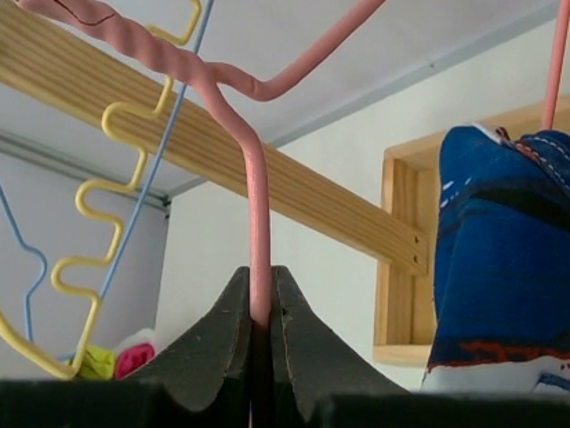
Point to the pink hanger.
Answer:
[260,211]

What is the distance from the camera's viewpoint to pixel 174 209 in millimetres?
1027

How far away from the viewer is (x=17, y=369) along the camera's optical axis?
85.0cm

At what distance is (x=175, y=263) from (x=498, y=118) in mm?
622

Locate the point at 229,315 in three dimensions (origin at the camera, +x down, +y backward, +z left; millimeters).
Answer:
(19, -103, 11)

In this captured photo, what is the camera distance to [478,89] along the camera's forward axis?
615 mm

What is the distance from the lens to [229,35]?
66.1cm

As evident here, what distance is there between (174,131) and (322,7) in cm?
31.6

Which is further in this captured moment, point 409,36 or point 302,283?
point 302,283

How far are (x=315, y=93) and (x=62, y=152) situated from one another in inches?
19.03

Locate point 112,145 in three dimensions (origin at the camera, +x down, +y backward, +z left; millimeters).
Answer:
(-118, -923, 297)

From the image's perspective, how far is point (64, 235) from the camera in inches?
37.52

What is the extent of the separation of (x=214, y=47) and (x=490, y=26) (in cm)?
33.4

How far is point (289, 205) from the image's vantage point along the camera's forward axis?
1.487 ft

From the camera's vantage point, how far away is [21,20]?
0.309m

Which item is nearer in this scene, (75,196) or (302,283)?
(302,283)

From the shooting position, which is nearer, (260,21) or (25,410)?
(25,410)

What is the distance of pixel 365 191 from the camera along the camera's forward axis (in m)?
0.691
